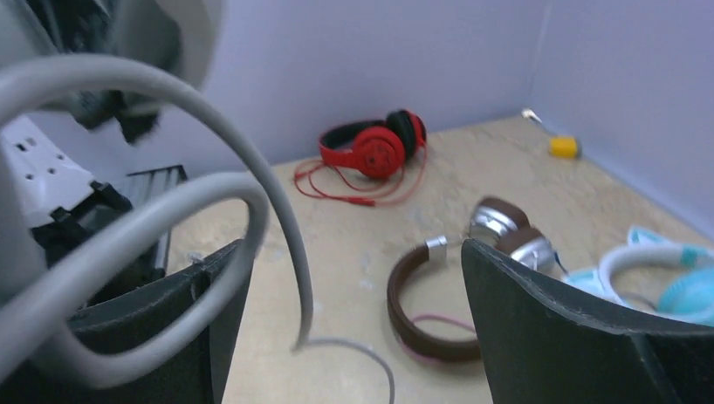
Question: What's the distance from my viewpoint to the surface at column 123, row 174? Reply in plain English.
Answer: Looking through the camera, the surface at column 123, row 174 is about 69.8 cm away.

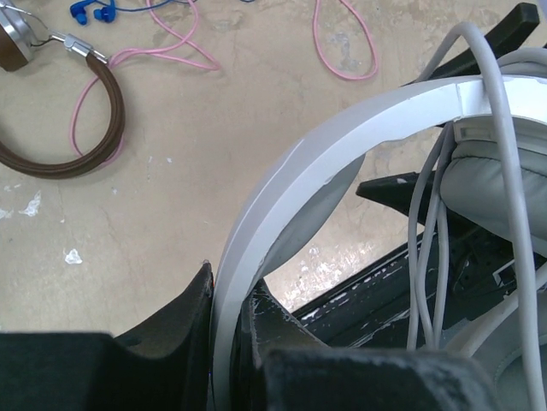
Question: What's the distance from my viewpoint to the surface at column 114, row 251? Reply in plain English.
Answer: Looking through the camera, the surface at column 114, row 251 is about 40.3 cm away.

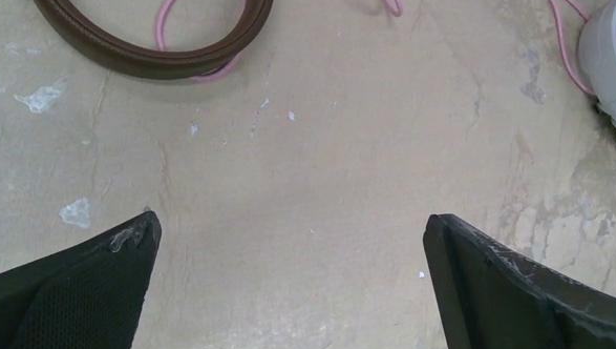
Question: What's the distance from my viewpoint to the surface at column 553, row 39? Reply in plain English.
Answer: Looking through the camera, the surface at column 553, row 39 is about 46.8 cm away.

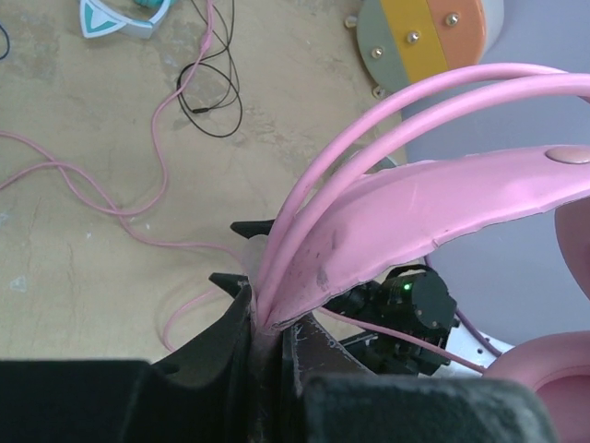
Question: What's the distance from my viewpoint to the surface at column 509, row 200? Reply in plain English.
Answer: Looking through the camera, the surface at column 509, row 200 is about 9.2 cm away.

